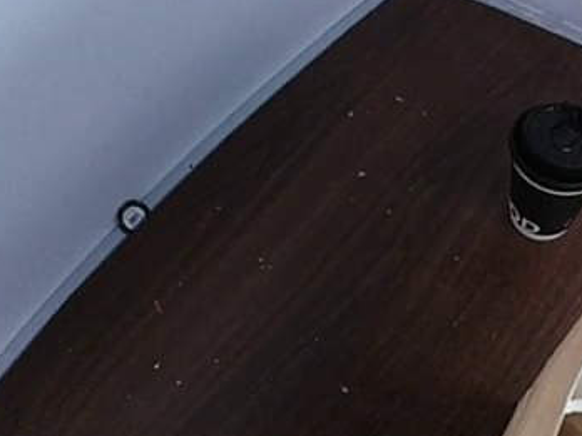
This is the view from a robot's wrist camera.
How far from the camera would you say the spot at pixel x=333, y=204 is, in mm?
564
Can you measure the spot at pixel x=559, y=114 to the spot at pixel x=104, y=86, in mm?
419
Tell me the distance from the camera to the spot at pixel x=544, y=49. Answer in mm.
629
